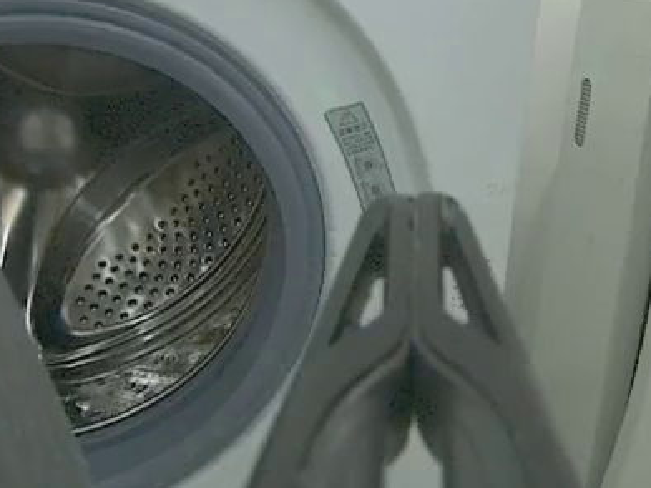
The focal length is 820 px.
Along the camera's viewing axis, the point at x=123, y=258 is 55.9cm out.
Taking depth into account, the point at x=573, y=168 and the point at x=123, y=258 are 56.1cm apart.
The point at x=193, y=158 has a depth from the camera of 53.2cm.
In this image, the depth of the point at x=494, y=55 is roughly 51.0cm.
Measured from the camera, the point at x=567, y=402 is 95.9cm away.
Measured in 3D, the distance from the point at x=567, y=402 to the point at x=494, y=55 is 57.6cm.
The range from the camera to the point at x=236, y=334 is 56.4cm.
